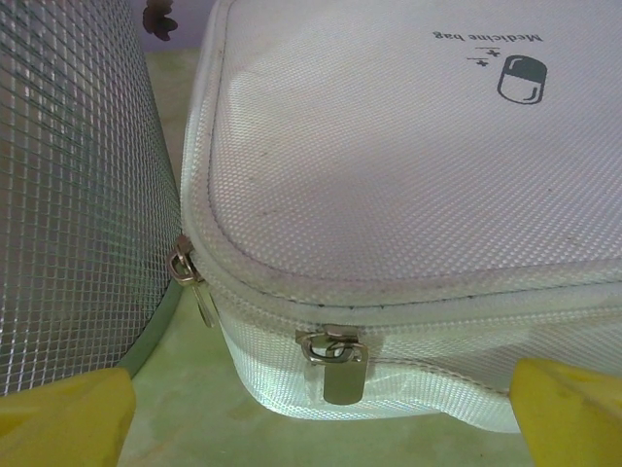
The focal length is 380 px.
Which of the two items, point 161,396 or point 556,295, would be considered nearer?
point 556,295

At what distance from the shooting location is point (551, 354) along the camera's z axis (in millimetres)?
92

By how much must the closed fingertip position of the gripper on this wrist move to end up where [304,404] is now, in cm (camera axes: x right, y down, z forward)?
(-0.5, 2.2, 3.7)

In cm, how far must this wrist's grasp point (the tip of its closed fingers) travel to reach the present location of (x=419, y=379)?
2.5

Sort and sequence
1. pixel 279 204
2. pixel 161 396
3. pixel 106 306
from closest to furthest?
pixel 279 204
pixel 106 306
pixel 161 396

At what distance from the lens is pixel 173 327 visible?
0.173 meters

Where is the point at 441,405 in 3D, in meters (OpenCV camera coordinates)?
(0.036, 0.048, 0.106)

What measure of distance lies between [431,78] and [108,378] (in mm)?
144

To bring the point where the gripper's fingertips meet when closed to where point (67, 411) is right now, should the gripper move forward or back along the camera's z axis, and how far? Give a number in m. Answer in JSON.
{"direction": "back", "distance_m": 0.021}

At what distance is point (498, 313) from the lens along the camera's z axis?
0.080 metres

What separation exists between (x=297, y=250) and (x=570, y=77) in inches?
5.69

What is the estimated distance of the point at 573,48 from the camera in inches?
6.65

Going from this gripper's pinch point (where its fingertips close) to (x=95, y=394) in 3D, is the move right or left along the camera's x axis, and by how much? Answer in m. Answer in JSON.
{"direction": "left", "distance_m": 0.049}

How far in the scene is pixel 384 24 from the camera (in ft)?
0.580

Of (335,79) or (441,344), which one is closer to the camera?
(441,344)

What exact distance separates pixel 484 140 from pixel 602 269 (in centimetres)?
5.3

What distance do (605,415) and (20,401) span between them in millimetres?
108

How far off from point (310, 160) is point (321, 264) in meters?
0.038

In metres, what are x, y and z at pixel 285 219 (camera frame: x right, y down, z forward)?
(-0.007, -0.003, 0.090)

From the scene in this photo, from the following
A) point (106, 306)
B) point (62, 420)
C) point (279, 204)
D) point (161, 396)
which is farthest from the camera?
point (161, 396)

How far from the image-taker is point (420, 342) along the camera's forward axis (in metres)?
0.085

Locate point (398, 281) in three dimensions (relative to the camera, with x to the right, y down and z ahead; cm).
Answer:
(1.7, 1.0, 7.7)

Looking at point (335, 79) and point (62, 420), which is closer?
point (62, 420)

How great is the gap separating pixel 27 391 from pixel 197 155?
68 millimetres

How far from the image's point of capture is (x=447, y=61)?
155mm

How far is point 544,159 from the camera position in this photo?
111 mm

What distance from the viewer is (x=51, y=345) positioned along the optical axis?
0.109 metres
